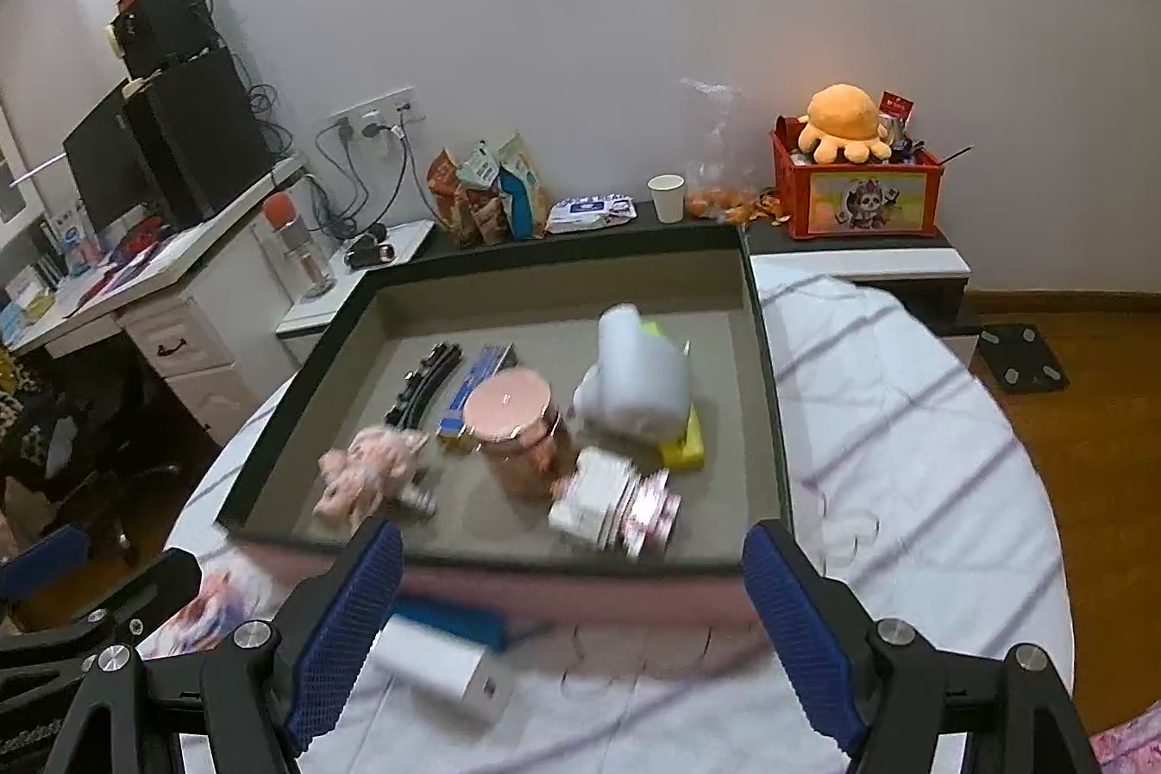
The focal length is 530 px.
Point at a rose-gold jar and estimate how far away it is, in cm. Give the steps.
Position in the image: (519, 430)
Edges: (487, 458), (560, 414)
Size in the image = √((560 - 487)² + (458 - 414)²) = 85 px
Physical size ≈ 4.1 cm
Distance from the camera = focal length × physical size / size in the image = 530 × 4.1 / 85 = 25.6 cm
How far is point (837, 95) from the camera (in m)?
0.80
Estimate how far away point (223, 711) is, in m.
0.05
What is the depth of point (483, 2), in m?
0.89
